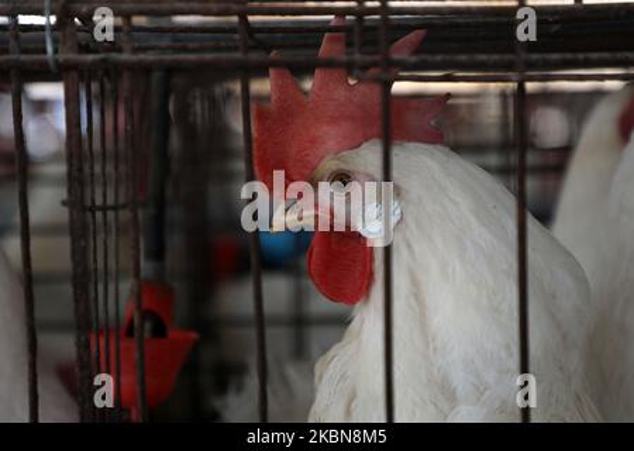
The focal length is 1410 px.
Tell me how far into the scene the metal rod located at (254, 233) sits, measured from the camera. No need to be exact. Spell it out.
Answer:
sixty-three centimetres
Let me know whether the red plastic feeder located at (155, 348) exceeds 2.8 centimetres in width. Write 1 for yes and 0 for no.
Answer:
1
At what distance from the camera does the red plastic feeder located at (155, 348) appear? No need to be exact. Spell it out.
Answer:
ninety-eight centimetres
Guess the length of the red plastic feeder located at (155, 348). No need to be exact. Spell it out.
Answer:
ten centimetres
